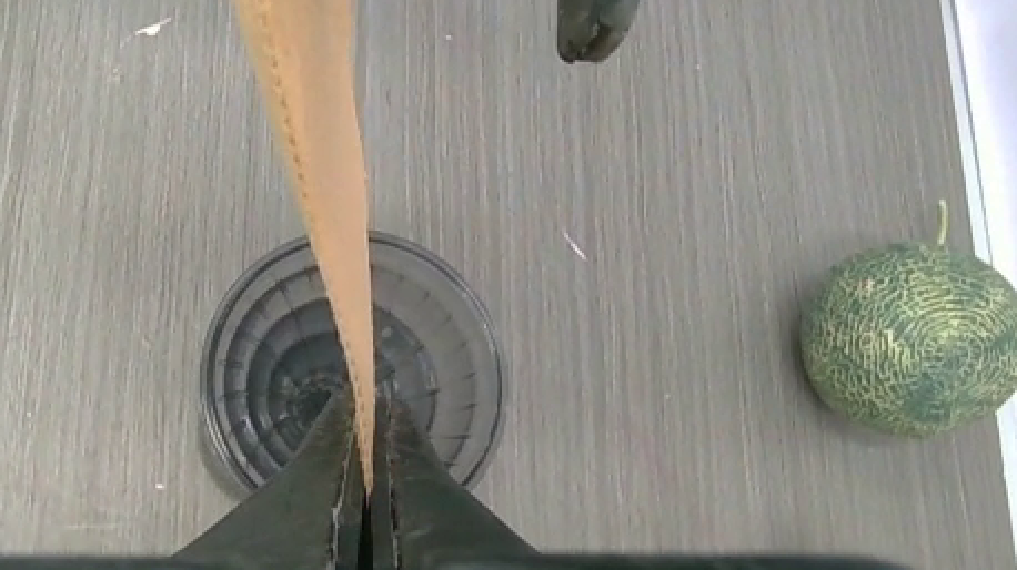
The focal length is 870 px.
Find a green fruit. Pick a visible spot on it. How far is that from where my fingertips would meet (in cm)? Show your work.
Where the fingertips would meet: at (368, 419), depth ≈ 14.9 cm
Green fruit: at (918, 336), depth ≈ 48.1 cm
Forward = object depth - fingertip depth = 48.1 - 14.9 = 33.2 cm
Right of the fingertips ≈ 30.0 cm
Down from the fingertips ≈ -0.6 cm
Total distance = sqrt(forward^2 + right^2 + down^2) = sqrt(33.2^2 + 30.0^2 + (-0.6)^2) = 44.8 cm
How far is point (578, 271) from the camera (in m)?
0.56
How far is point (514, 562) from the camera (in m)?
0.04
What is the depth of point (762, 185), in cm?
60.7
